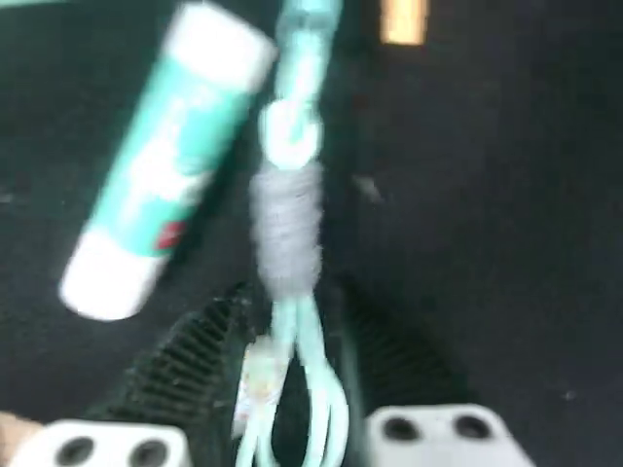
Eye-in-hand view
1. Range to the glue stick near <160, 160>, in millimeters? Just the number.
105
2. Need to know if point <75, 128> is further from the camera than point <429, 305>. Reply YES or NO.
NO
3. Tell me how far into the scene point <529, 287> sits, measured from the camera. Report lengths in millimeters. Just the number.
151
